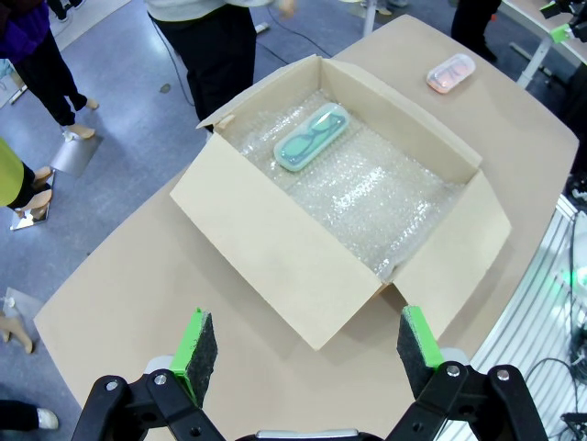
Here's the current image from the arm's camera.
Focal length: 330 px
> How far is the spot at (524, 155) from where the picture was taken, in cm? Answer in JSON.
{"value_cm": 60.1}
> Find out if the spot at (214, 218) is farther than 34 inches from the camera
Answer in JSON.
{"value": false}
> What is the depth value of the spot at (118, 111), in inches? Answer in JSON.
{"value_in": 72.5}
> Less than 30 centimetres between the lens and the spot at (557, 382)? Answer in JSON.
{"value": false}
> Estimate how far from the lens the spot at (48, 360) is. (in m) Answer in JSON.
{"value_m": 1.314}
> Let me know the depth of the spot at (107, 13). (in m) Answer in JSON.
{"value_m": 2.355}
